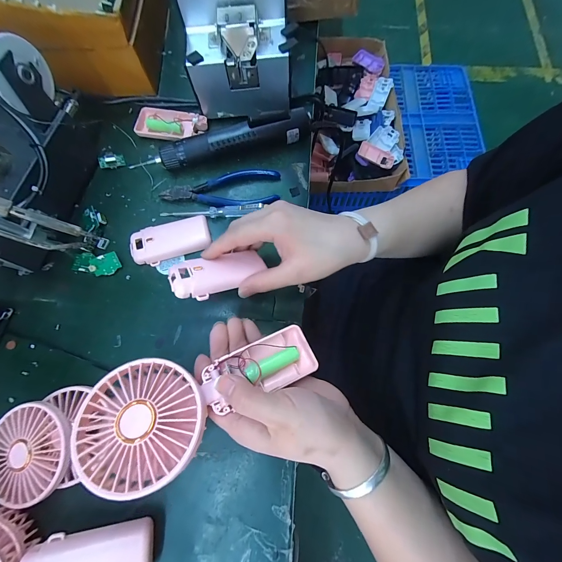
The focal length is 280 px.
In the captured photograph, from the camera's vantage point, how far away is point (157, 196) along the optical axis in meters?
0.359

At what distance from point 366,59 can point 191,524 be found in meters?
1.110

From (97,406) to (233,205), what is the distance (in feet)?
0.817

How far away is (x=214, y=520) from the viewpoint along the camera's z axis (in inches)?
10.15

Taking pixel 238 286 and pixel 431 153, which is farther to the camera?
pixel 431 153

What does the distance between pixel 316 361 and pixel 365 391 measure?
135mm

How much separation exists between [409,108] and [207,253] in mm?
875

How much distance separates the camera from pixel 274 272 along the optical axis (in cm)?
26.0

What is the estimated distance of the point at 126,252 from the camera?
1.097 feet

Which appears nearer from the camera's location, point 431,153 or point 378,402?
point 378,402

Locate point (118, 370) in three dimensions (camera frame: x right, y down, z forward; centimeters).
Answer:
(-12.6, 6.9, 21.4)

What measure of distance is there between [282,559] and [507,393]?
0.791 ft

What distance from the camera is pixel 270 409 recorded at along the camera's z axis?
7.99 inches

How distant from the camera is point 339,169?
72.4 cm

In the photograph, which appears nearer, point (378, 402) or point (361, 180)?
point (378, 402)

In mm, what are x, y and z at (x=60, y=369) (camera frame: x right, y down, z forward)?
(-239, 96, 298)

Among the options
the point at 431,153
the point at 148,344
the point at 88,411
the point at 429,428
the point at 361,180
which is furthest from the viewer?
the point at 431,153

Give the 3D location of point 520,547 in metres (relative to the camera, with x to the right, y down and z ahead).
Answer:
(0.137, 0.153, 0.157)

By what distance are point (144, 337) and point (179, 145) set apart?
23.5 cm

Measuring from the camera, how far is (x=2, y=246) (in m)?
0.291

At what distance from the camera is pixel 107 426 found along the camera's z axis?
7.62 inches

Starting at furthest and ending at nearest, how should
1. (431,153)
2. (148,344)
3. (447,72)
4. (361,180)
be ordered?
(447,72)
(431,153)
(361,180)
(148,344)

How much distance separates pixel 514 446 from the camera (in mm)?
170
